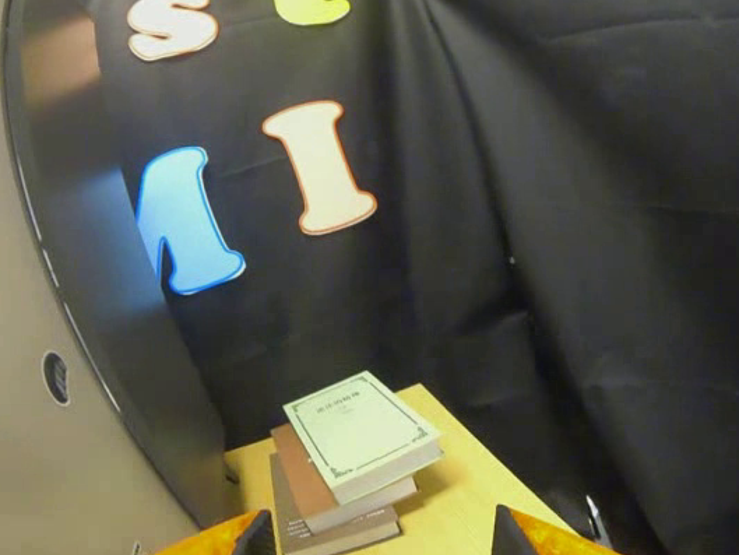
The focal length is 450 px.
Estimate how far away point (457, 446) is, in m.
0.698
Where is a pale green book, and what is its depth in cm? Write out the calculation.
Location: (369, 438)
Opposite edges: (310, 457), (411, 409)
Apparent size = sqrt((411 - 310)^2 + (457 - 409)^2) = 112 px
Actual size ≈ 16.2 cm
Distance = focal length * actual size / apparent size = 450 * 16.2 / 112 = 65.1 cm
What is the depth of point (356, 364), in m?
0.952
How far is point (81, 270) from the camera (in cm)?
33.2
